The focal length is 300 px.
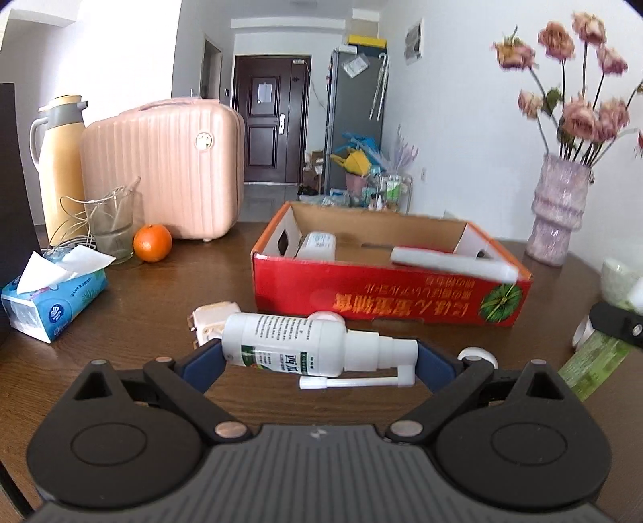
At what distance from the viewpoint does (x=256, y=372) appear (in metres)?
0.249

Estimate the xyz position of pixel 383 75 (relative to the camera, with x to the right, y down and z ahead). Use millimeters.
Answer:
(627, -1909, 2498)

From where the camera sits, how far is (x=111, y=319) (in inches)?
11.22

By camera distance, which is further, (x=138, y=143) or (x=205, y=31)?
(x=205, y=31)

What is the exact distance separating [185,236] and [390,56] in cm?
290.7

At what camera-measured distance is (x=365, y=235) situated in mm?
516

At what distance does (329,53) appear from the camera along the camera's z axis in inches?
145.88

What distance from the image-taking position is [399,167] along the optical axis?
2.297 metres

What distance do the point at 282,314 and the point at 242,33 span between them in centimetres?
491.6

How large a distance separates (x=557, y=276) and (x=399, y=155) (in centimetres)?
201.7

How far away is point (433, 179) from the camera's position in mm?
1683

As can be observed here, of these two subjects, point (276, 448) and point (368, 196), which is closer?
point (276, 448)

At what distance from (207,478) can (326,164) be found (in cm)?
312.1

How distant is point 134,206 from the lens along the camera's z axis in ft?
1.436

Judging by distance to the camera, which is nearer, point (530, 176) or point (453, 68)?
point (530, 176)

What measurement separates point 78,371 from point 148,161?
345mm

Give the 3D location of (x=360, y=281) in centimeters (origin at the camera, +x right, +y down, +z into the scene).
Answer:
(4.1, 1.3, 30.3)

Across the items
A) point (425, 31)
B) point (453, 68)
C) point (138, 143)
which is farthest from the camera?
point (425, 31)

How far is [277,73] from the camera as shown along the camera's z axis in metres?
3.867

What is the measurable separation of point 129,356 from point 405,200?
2079 millimetres

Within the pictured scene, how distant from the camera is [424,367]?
12.1cm

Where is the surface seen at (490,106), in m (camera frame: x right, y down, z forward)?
(0.745, -0.706, 1.016)

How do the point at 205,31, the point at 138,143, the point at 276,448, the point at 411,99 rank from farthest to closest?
the point at 205,31, the point at 411,99, the point at 138,143, the point at 276,448
